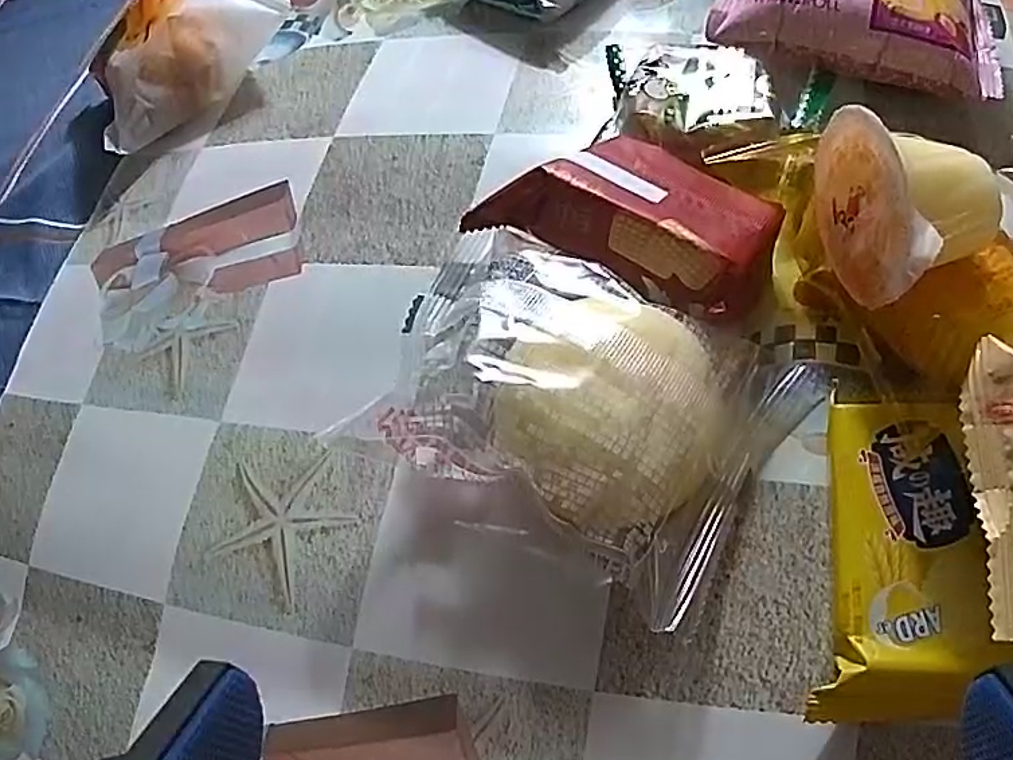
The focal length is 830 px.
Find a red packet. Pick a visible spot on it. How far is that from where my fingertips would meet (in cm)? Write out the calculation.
Where the fingertips would meet: pixel (605, 647), depth ~ 13.1 cm
Red packet: pixel (653, 216), depth ~ 21.5 cm
Forward = object depth - fingertip depth = 21.5 - 13.1 = 8.4 cm
Right of the fingertips ~ 1.3 cm
Down from the fingertips ~ -9.2 cm
Straight-line distance = sqrt(forward**2 + right**2 + down**2) = sqrt(8.4**2 + 1.3**2 + (-9.2)**2) = 12.5 cm
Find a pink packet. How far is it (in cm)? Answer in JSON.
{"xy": [855, 22], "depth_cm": 25.5}
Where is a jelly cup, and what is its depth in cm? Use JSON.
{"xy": [895, 203], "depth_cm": 16.8}
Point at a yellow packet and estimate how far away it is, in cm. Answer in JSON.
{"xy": [902, 572], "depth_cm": 18.8}
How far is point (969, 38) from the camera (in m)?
0.251
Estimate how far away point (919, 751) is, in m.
0.185
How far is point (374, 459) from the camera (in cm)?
23.7
